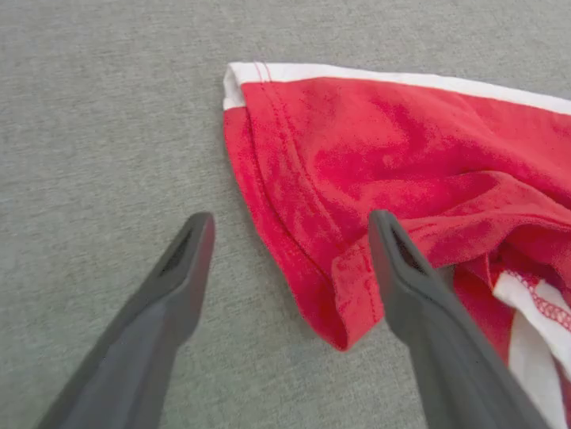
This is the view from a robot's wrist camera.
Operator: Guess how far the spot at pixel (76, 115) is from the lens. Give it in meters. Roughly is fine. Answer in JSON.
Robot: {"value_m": 0.15}
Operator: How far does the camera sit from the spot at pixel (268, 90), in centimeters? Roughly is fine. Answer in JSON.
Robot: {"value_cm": 17}
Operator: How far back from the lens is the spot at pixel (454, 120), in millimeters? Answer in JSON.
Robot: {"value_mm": 175}
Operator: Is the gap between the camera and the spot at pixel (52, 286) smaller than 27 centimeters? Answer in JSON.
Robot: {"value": true}
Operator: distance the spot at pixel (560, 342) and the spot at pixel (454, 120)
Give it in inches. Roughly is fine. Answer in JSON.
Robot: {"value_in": 4}
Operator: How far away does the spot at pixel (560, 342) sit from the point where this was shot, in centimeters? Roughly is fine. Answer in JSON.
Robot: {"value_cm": 15}
